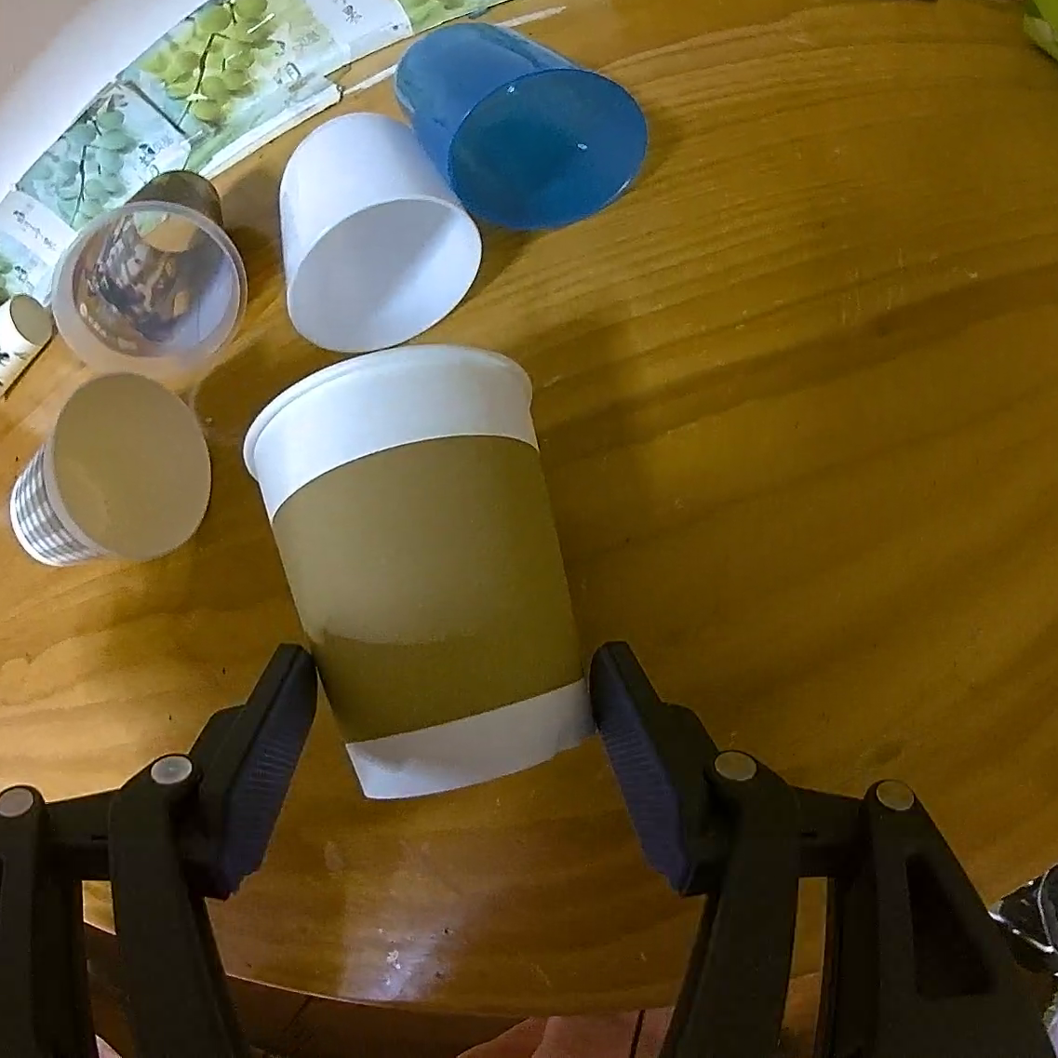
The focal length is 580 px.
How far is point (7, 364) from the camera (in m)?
0.348
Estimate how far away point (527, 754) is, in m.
0.100
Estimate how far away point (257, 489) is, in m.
0.205
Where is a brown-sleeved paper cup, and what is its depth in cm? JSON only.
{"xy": [420, 519], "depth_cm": 10.5}
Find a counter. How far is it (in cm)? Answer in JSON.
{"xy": [866, 454], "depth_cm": 12.4}
